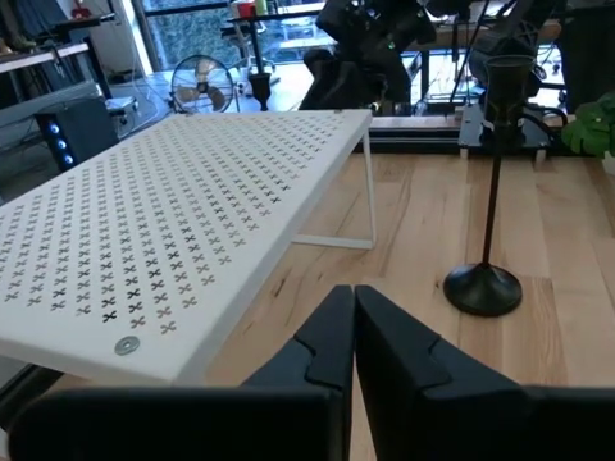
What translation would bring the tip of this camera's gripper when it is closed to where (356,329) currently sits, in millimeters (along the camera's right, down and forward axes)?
(-2, 1, -21)

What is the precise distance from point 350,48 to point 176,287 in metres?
0.418

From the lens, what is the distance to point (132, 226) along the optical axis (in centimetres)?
26.2

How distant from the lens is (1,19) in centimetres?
335.0

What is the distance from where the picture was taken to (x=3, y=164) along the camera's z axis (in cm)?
372.2

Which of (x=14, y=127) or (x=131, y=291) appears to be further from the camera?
(x=14, y=127)

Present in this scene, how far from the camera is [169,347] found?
0.546ft

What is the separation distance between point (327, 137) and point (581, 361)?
27.1cm

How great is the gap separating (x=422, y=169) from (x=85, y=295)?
544mm

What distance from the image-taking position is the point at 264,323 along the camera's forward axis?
404 millimetres

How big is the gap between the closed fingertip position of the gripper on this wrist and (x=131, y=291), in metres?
0.136

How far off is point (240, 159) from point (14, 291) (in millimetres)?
179

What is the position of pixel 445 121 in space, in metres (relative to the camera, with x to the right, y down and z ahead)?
(0.261, -0.207, 0.780)

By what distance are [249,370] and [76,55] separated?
4.097 m

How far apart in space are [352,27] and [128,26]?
4926 millimetres

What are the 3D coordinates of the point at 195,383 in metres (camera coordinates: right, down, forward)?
(-0.044, 0.060, 0.163)

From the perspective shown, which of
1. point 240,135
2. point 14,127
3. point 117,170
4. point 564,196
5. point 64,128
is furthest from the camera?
point 14,127

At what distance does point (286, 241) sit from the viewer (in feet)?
0.778

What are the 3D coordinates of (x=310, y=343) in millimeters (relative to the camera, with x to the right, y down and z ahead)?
(1, 20, 72)

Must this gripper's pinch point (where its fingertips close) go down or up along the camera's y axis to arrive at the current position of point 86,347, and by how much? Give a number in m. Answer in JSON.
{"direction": "down", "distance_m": 0.029}

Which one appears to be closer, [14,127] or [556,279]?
[556,279]

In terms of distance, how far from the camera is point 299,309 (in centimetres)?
41.3

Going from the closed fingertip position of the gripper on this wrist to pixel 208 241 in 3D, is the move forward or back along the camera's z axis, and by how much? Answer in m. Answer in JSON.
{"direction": "forward", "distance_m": 0.125}

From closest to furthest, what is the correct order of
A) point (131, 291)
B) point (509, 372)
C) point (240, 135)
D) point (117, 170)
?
point (131, 291) → point (509, 372) → point (117, 170) → point (240, 135)

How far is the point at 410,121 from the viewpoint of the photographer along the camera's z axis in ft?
2.678

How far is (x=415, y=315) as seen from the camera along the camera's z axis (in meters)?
0.384

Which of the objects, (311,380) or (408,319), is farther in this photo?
(408,319)
